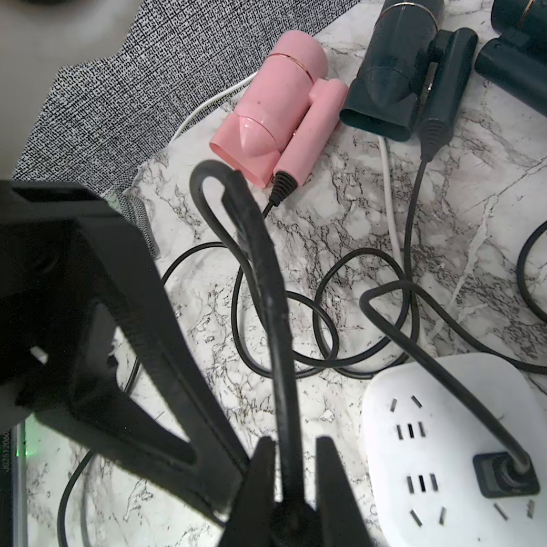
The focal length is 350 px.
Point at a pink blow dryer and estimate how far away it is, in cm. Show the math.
Pixel: (271, 137)
Edge pixels: (247, 89), (326, 143)
Size in pixels = sqrt((326 - 247)^2 + (143 - 89)^2) = 96 px
Actual size ≈ 9.8 cm
Depth = focal length * actual size / size in pixels = 350 * 9.8 / 96 = 35.7 cm
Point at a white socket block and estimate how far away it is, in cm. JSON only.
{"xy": [454, 531], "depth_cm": 18.1}
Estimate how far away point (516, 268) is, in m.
0.257
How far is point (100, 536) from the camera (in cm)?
27.1
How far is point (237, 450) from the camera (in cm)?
9.4
